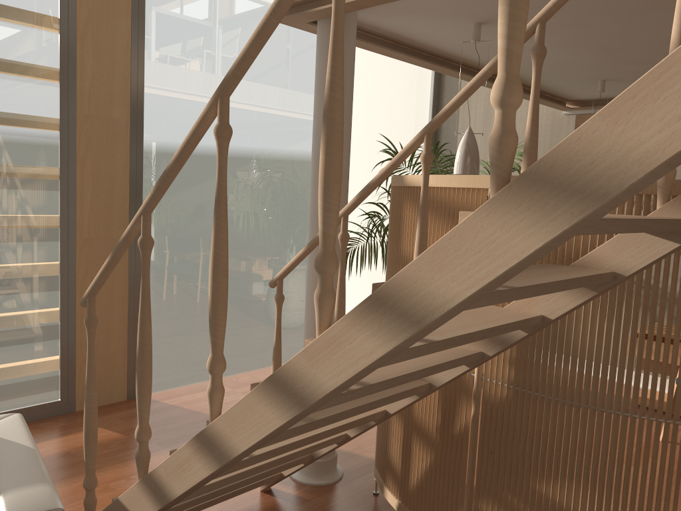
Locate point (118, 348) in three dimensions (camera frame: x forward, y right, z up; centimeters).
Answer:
(413, -156, -65)

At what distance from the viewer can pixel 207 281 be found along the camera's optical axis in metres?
4.61

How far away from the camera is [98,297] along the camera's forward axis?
13.1 feet

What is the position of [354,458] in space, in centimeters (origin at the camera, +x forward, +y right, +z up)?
(347, 8, -119)

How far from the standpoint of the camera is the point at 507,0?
0.97 meters

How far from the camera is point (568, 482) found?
2.07 meters

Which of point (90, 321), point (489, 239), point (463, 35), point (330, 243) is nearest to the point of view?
point (489, 239)

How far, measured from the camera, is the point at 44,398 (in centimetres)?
381

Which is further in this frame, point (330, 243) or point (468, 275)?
point (330, 243)

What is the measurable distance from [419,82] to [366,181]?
4.28ft

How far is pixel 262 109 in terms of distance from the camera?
4806 mm

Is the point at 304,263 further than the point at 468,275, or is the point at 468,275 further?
the point at 304,263

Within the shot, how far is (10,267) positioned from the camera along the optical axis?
3580 mm

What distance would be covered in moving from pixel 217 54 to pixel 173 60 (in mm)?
377

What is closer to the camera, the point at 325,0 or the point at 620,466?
the point at 620,466

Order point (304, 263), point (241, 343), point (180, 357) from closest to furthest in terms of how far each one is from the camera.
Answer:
point (180, 357)
point (241, 343)
point (304, 263)

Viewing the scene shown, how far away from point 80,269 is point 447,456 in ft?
8.84

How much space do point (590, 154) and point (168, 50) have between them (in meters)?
3.87

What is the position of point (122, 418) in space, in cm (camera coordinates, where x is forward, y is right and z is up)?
(388, -143, -107)

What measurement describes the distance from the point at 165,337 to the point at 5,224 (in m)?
1.37

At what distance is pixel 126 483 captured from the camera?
305cm

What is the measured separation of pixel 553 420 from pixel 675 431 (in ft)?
1.24

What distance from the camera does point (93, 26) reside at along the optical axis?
12.4 feet
